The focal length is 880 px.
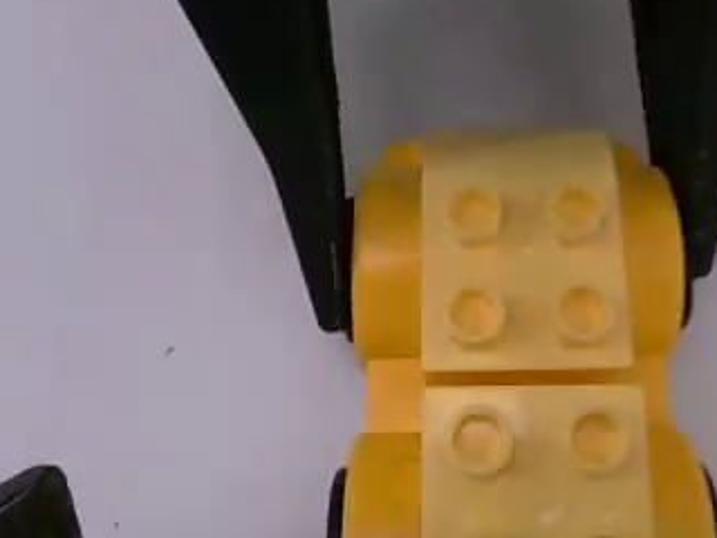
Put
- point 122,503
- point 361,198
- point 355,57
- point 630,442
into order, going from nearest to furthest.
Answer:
point 630,442 → point 361,198 → point 122,503 → point 355,57

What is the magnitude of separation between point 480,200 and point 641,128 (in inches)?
2.45

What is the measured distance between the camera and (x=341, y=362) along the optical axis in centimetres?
17.2

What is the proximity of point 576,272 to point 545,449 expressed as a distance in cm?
2.7

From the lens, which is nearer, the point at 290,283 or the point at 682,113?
the point at 682,113

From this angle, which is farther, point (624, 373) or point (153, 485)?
point (153, 485)

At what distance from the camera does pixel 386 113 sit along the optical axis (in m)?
0.19

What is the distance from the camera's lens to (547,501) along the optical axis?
12.1 centimetres

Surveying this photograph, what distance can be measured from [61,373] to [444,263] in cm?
8.3

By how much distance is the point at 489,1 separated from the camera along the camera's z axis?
193 mm

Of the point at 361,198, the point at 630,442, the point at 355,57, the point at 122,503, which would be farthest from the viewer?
the point at 355,57

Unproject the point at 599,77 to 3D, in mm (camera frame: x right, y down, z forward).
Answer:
(52, -42, 184)

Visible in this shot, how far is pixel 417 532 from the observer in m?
0.13

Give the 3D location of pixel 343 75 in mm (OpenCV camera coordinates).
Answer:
(-3, -42, 191)

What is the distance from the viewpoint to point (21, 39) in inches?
8.01

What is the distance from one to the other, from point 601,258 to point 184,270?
3.42 inches

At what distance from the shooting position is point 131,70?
0.20 metres

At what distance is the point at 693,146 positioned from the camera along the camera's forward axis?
13.3 cm

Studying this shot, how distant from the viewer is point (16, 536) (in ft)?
0.30

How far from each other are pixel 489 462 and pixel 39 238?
0.358ft

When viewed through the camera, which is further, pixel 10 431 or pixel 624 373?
pixel 10 431

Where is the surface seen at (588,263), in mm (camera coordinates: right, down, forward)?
(35, -1, 131)

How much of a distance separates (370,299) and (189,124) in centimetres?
7.2
